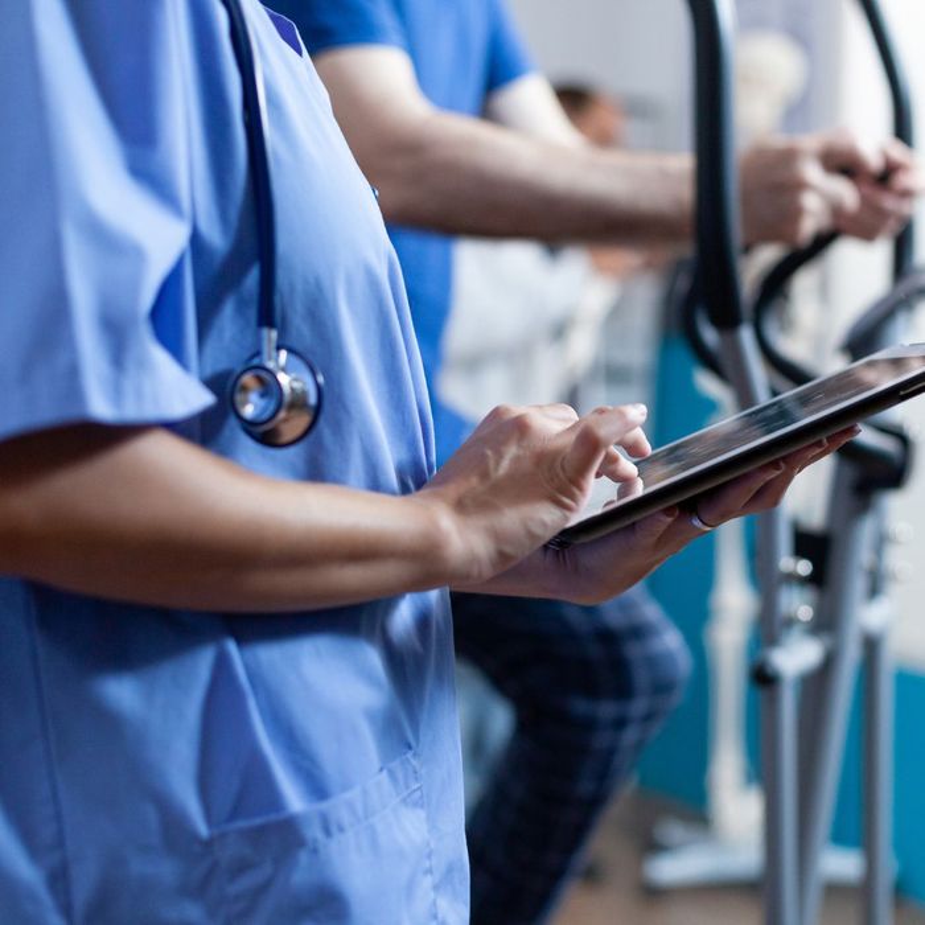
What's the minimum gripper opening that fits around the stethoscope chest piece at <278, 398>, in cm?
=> 4.6 cm
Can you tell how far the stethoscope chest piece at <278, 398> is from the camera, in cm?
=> 104.9 cm
